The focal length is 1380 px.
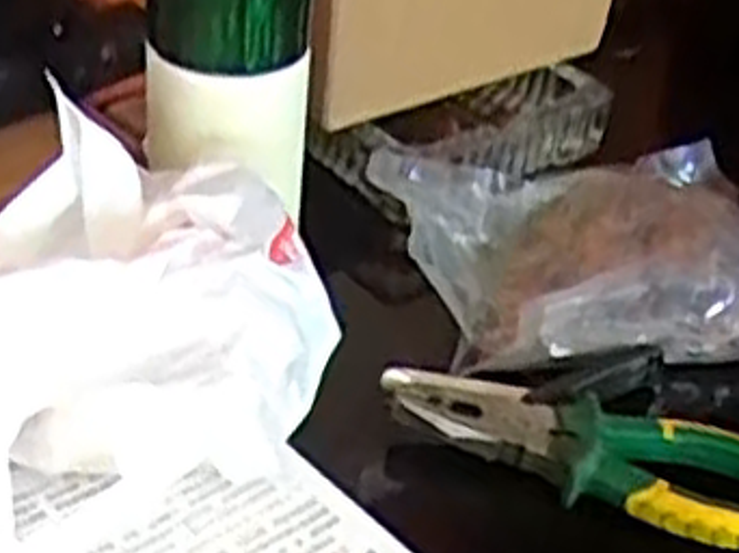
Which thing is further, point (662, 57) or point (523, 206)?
point (662, 57)

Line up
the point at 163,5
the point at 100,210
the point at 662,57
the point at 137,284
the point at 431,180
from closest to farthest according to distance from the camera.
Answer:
the point at 137,284 → the point at 100,210 → the point at 163,5 → the point at 431,180 → the point at 662,57

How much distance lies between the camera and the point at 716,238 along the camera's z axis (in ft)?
2.05

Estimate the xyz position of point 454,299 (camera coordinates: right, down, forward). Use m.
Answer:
(0.037, 0.010, 0.594)

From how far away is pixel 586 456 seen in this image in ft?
1.75

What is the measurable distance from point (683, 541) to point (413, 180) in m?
0.20

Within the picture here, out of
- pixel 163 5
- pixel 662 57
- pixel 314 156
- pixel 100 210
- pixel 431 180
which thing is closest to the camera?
pixel 100 210

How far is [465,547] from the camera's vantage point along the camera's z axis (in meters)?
0.57

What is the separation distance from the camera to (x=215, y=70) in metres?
0.54

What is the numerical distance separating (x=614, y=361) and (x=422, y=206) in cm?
11.1

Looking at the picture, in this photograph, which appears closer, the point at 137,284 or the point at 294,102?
the point at 137,284

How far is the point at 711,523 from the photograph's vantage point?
517 millimetres

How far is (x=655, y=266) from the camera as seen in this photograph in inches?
23.51

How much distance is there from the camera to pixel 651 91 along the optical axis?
0.90 m

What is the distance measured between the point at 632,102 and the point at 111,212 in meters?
0.50

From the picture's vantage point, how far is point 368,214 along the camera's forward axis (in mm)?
710

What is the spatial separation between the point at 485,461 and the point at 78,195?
19.0 centimetres

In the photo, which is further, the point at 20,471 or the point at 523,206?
the point at 523,206

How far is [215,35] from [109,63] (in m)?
0.12

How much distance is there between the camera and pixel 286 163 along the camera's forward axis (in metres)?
0.58

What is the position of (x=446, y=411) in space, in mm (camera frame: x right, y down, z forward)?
(31, 54, 552)

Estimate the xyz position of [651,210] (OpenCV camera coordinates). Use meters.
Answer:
(0.131, -0.030, 0.644)

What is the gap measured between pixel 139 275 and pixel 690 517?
0.756 ft
